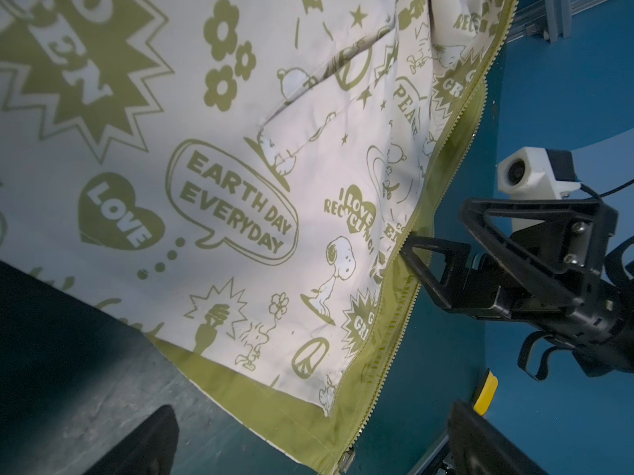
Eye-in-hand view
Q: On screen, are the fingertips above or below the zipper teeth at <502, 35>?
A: below
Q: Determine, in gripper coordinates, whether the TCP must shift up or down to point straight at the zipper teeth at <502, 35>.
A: up
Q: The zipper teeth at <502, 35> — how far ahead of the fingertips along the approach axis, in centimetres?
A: 20.7
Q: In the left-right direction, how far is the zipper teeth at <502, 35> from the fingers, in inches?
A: right 6.2
